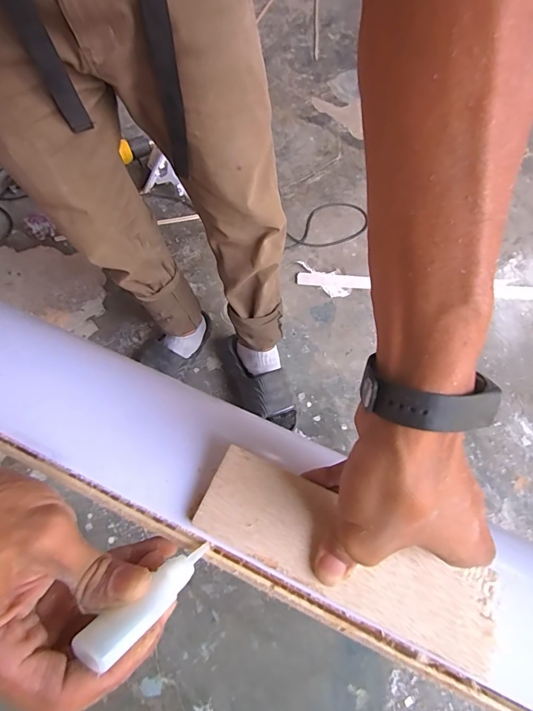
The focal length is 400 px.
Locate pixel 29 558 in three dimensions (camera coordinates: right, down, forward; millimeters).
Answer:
(-116, 99, 194)

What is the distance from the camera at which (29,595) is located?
0.194 m

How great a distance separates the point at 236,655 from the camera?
2.308ft

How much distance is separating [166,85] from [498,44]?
0.400 m

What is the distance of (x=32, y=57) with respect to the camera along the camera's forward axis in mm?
389

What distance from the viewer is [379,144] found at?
174mm

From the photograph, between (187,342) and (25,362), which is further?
(187,342)

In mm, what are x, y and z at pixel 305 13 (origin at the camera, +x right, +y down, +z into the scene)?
(169, -1471, 1712)

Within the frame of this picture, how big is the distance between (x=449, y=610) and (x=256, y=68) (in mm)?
532

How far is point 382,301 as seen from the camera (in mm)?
187

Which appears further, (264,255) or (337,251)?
(337,251)

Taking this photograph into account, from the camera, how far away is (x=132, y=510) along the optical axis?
0.252 m

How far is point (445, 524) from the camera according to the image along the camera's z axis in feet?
0.608

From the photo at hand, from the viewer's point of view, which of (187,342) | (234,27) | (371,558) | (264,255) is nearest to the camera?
(371,558)

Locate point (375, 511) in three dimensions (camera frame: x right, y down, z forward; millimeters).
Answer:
(49, 70, 180)

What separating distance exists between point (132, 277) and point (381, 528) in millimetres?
603

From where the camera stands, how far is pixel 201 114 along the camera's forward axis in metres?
0.458

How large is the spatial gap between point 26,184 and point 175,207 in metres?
0.753

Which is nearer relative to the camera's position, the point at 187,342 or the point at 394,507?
the point at 394,507

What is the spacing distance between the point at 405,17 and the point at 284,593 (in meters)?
0.284

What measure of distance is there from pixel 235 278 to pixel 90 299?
22.48 inches

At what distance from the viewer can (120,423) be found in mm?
289

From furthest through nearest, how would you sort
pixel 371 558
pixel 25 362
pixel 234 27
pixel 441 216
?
pixel 234 27 → pixel 25 362 → pixel 371 558 → pixel 441 216
